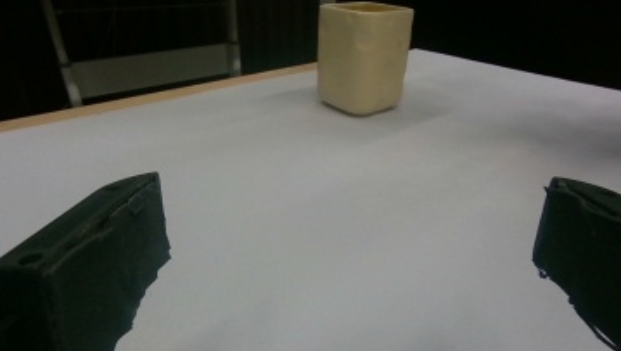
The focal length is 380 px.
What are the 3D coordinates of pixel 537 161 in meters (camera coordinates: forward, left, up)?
(0.343, -0.210, 0.013)

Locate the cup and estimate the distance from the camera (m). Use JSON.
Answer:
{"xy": [364, 54], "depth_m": 0.388}

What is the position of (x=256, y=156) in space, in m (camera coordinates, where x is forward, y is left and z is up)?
(0.339, 0.048, 0.017)

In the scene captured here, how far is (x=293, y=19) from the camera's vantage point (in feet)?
7.593

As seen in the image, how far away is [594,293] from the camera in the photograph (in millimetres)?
78

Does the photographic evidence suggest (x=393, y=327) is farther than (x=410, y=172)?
No

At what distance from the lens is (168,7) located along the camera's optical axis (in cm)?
182.5

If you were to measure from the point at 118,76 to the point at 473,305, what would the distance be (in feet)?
5.891

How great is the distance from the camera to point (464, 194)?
0.291m

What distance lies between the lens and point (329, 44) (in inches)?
16.12

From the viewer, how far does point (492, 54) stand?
3.127 feet

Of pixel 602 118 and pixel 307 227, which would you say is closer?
pixel 307 227

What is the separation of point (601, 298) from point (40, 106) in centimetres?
215.3

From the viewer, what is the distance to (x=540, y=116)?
0.444 metres

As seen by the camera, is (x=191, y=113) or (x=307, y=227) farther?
(x=191, y=113)

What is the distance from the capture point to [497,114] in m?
0.445

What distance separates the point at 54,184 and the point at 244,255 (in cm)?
17.6

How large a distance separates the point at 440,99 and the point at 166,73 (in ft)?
5.239
